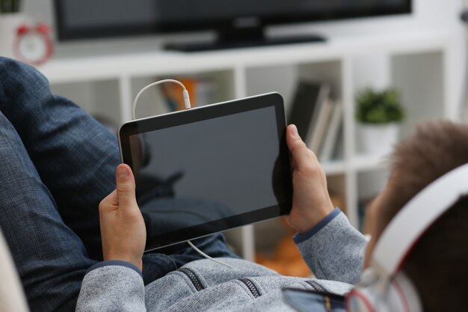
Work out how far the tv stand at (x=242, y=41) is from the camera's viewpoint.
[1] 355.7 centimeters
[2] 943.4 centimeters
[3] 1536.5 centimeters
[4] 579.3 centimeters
1
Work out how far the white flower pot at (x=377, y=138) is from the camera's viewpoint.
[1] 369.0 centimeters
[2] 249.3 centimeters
1
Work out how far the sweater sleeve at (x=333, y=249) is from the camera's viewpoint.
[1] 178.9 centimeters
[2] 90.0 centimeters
1
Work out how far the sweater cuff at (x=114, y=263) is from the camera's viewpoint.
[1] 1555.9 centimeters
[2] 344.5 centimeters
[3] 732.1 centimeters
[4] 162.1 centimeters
4
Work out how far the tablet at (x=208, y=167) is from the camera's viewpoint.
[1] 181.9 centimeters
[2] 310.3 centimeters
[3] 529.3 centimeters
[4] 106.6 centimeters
1
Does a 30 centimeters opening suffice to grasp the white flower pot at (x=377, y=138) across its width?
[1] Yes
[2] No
1
